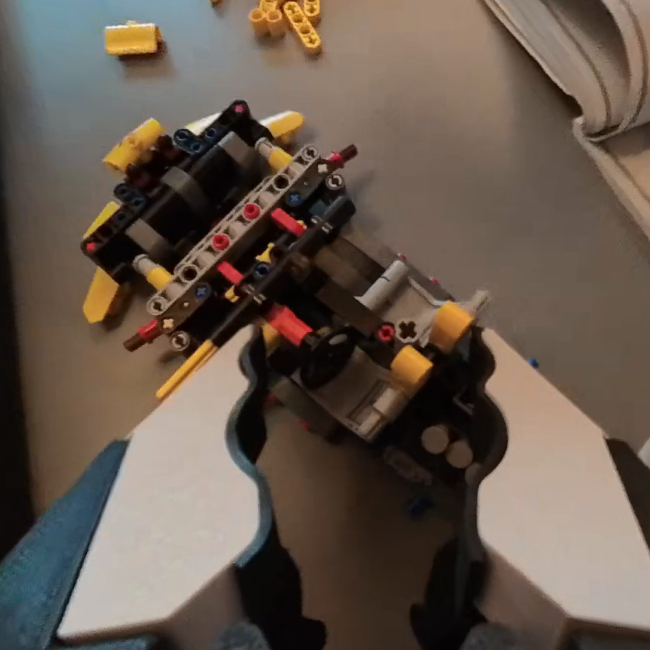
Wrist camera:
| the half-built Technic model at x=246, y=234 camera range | 18.4 centimetres |
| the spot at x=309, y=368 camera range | 14.3 centimetres |
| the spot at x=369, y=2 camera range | 25.7 centimetres |
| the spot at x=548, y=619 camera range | 5.6 centimetres |
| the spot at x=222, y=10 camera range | 26.9 centimetres |
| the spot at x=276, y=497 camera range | 17.2 centimetres |
